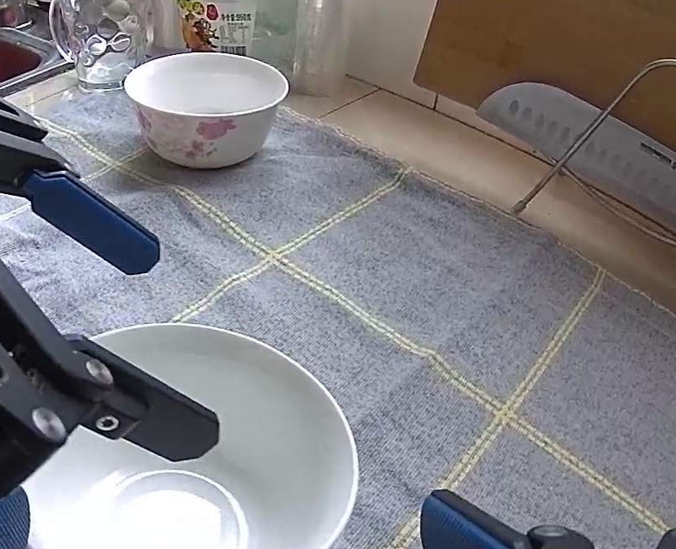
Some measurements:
As far as I can tell, pixel [621, 192] is 39 cm from the camera.
Of the two, pixel [514, 467] and pixel [256, 97], the farther is pixel [256, 97].
The distance from the camera to pixel [99, 69] is 49 cm.
